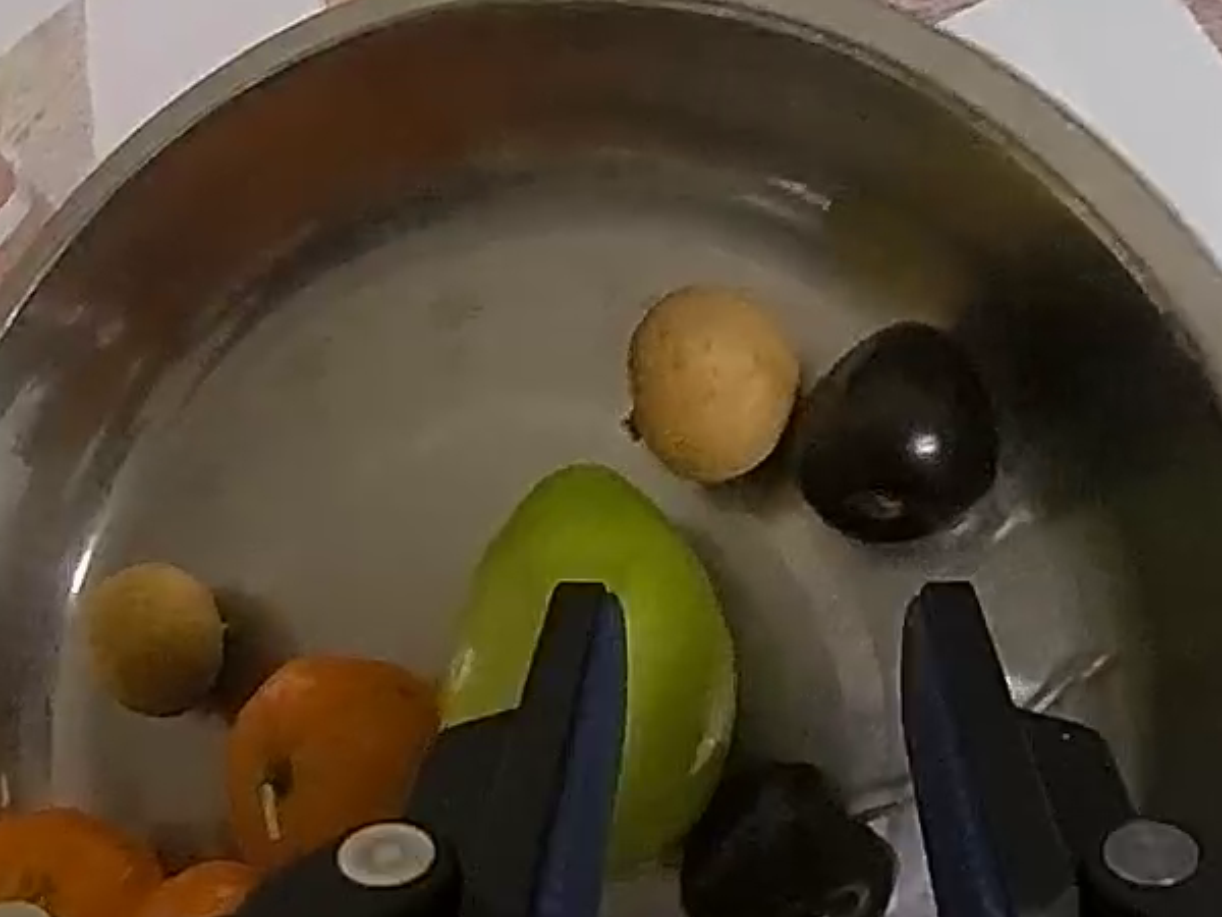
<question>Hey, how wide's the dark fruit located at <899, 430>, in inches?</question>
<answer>1.1</answer>
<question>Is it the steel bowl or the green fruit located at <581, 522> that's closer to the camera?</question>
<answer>green fruit</answer>
